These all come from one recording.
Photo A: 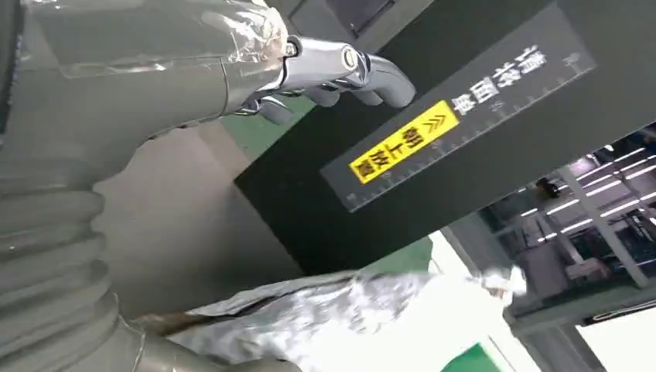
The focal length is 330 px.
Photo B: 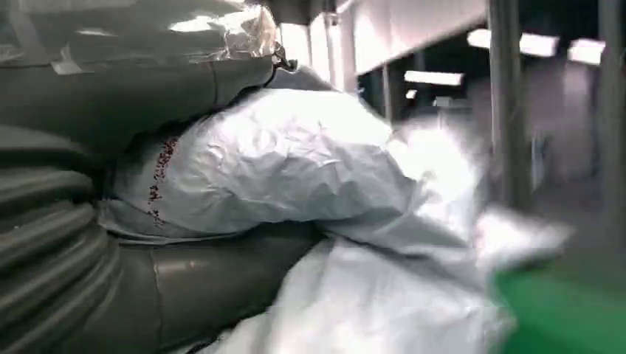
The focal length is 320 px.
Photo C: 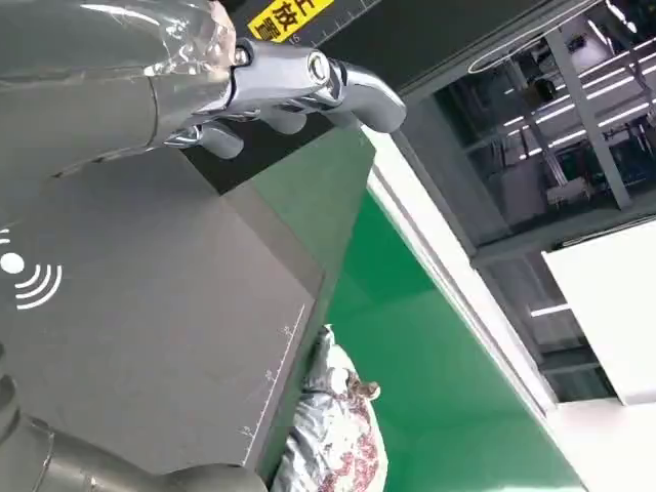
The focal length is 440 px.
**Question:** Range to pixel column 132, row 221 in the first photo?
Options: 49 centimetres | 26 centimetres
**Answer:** 26 centimetres

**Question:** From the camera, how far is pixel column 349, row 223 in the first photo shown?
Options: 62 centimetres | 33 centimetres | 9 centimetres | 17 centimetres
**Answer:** 33 centimetres

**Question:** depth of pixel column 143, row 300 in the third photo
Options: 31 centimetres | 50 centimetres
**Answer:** 31 centimetres

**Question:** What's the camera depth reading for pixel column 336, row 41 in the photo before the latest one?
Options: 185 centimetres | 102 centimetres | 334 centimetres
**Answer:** 185 centimetres

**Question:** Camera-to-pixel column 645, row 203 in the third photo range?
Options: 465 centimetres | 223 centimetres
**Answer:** 223 centimetres

